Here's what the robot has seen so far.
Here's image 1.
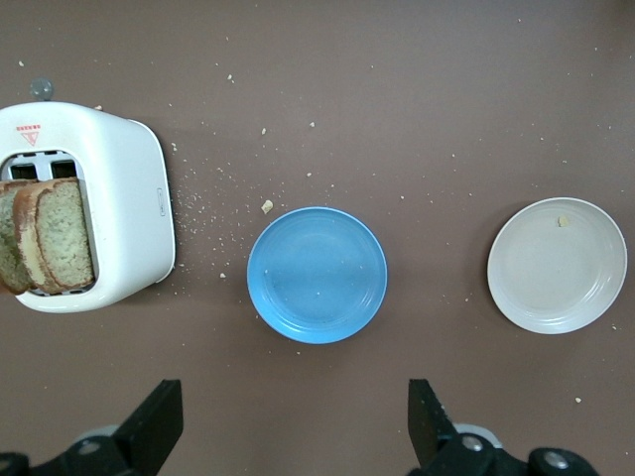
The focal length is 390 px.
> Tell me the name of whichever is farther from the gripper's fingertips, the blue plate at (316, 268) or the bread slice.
The blue plate
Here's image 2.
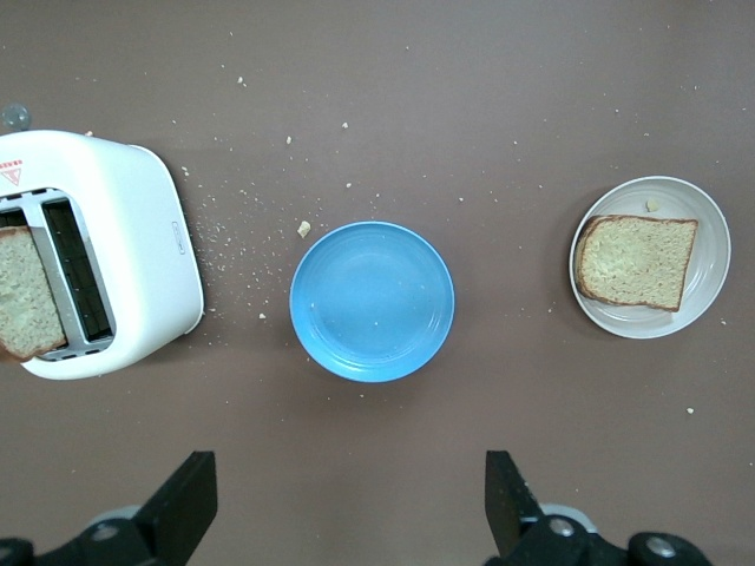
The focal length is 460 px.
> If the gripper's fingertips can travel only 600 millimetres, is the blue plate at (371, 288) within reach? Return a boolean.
True
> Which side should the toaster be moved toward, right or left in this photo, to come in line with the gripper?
Right
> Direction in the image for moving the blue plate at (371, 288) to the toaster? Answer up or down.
Up
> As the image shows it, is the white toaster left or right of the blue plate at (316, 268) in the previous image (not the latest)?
Left
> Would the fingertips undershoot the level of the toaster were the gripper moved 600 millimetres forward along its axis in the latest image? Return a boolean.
False
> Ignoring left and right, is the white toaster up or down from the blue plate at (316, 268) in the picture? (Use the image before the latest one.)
Up
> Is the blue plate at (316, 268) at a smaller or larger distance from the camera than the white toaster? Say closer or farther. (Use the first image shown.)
Farther
